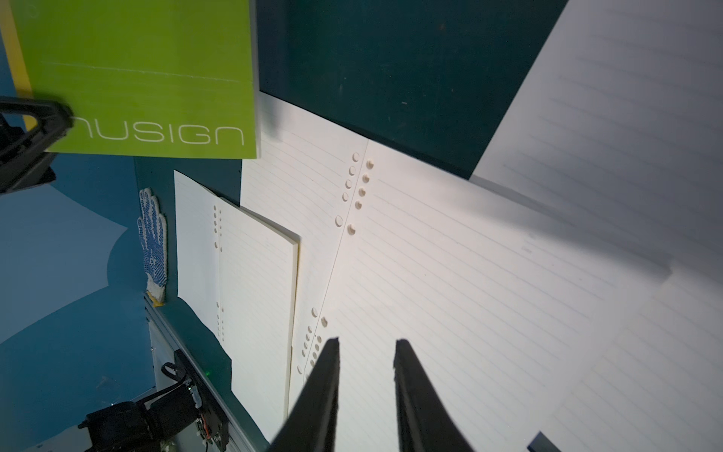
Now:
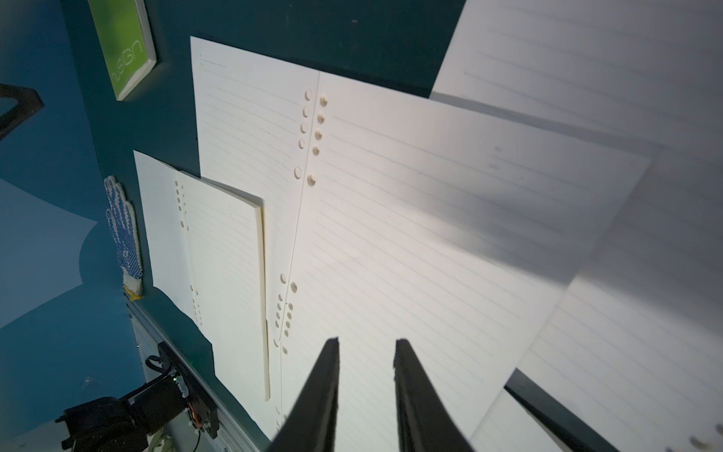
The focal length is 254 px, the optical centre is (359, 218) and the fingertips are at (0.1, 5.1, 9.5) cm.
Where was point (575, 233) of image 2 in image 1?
[601, 320]
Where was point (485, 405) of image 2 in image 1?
out of view
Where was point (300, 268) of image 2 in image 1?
[332, 306]
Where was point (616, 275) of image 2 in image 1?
[638, 363]
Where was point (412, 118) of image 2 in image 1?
[451, 194]
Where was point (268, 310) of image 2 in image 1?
[295, 338]
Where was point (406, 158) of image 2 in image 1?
[444, 227]
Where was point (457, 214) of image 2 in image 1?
[490, 285]
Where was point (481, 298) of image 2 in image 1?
[510, 363]
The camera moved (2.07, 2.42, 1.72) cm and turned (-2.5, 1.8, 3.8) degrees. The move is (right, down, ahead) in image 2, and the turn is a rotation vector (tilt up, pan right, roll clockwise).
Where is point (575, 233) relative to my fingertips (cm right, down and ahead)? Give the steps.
In image 1: (601, 320)
Lens distortion: small, but non-square pixels can throw off triangulation
Depth ~ 9.8 cm
Right of the camera = (x - centre x) * depth / focal length = (575 - 359) * 9.8 / 254 = 8.3 cm
Down from the camera = (y - centre y) * depth / focal length = (233 - 218) * 9.8 / 254 = 0.6 cm
From the fingertips = (right, down, depth) - fingertips = (8.3, 0.6, 9.8) - (0.1, 5.1, 9.5) = (8.2, -4.5, 0.3) cm
Would the fingertips close on that exact spot? no
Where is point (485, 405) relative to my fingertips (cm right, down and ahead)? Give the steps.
In image 1: out of view, so can't triangulate
Depth ~ 13.6 cm
Right of the camera ~ 6.8 cm
Down from the camera ~ 9.4 cm
From the fingertips = (right, down, depth) - fingertips = (6.8, 9.4, 13.6) - (0.1, 5.1, 9.5) = (6.7, 4.3, 4.1) cm
Would the fingertips close on that exact spot? no
